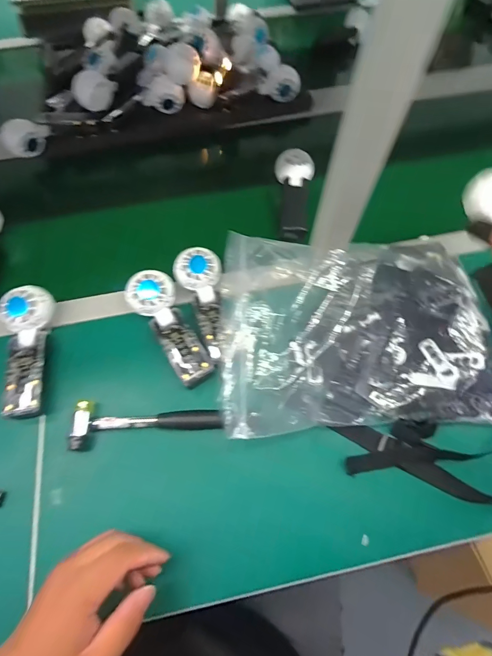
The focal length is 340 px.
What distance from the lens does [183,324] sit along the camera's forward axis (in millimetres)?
472

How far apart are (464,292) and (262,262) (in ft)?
0.93

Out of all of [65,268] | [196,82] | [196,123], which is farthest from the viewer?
[196,123]

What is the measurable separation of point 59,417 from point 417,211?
0.82m

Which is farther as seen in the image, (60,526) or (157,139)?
(157,139)

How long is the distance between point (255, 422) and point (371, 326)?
21.0 centimetres

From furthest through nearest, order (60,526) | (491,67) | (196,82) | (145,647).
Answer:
1. (491,67)
2. (196,82)
3. (60,526)
4. (145,647)

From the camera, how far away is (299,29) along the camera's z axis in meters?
1.06

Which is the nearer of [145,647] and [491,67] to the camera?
[145,647]

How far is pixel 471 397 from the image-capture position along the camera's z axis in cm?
44.4

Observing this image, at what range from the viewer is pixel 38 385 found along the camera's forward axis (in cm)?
44.0

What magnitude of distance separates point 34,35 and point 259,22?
56.1 centimetres

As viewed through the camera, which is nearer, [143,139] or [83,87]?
[83,87]

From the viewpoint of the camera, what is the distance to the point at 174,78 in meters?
0.63

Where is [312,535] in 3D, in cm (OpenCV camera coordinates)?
(8.3, 25.6, 46.4)

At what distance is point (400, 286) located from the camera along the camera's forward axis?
1.569 ft

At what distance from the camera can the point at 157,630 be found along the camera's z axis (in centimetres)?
36.0

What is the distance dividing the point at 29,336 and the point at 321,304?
1.272ft

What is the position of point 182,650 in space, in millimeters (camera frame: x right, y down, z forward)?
(-59, 292, 345)

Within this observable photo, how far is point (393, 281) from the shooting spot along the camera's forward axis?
47.9 cm

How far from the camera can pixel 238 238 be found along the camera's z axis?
48.1 cm

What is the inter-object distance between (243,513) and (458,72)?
1334mm

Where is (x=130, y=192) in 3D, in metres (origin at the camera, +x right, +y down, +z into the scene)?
(-0.297, -0.351, 0.843)
